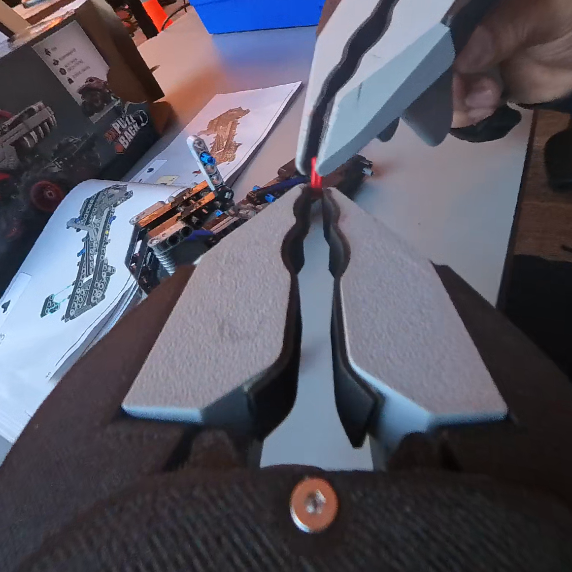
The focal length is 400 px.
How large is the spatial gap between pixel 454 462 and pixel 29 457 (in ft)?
0.20

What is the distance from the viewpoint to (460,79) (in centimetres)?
16.9

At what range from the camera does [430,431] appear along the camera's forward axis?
65 millimetres

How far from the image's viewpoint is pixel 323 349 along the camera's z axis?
0.711ft

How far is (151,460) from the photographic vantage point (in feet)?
0.21

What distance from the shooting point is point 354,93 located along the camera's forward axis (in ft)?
0.41

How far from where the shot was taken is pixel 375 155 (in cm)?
29.5

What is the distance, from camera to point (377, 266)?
9.4cm

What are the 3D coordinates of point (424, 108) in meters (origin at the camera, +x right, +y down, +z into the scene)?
(0.057, -0.073, 0.147)

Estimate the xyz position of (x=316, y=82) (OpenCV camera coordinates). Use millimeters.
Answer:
(12, -80, 143)

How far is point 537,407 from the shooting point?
0.07 m

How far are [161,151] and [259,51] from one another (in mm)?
226

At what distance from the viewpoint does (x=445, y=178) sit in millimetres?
253

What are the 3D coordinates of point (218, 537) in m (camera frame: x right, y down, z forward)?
(-0.007, 0.029, 0.053)
